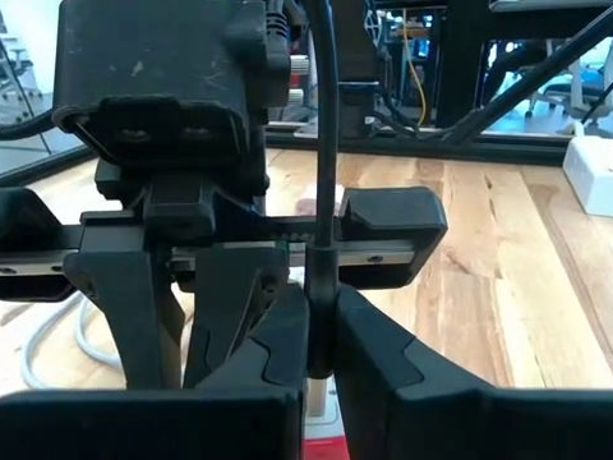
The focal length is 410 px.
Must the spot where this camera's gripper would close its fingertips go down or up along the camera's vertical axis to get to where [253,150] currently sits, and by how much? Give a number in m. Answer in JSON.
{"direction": "up", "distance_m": 0.046}

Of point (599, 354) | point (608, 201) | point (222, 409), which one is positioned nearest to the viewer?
point (222, 409)

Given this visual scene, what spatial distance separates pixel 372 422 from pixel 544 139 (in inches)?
23.31

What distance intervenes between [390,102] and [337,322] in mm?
562

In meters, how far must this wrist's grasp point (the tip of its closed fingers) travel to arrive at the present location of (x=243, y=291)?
0.04

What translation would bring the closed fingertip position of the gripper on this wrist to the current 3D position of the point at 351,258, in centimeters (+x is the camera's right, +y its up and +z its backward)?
(1.2, 1.0, -4.1)

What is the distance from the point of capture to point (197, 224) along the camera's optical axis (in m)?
0.13

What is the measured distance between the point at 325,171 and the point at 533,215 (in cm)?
36.8

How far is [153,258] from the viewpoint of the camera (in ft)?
0.46

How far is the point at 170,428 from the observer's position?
0.111ft

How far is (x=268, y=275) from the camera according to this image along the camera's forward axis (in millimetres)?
141

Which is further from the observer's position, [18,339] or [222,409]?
[18,339]

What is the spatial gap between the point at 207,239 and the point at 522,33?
864 millimetres

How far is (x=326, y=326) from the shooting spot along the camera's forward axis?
9.3 centimetres

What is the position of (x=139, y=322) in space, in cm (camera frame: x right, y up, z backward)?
(-5.8, -3.2, -14.0)

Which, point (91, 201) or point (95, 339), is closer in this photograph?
point (95, 339)

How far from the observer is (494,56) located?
0.84 metres

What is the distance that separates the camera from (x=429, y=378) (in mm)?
61

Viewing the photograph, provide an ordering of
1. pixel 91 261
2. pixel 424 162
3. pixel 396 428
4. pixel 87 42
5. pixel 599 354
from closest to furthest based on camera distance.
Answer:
pixel 396 428 < pixel 87 42 < pixel 91 261 < pixel 599 354 < pixel 424 162

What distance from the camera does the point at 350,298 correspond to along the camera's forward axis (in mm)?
95

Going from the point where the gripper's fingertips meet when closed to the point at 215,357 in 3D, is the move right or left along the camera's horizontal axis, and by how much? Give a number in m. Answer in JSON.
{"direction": "left", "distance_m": 0.033}

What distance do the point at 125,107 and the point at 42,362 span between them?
207 millimetres

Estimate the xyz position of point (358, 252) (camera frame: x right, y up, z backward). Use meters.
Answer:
(0.018, -0.008, -0.148)

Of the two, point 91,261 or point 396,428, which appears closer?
point 396,428

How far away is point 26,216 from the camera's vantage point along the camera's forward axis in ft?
0.46

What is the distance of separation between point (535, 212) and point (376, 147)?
24.3 centimetres

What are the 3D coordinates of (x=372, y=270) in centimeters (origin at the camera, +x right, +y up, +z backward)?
(2.5, -1.5, -15.9)
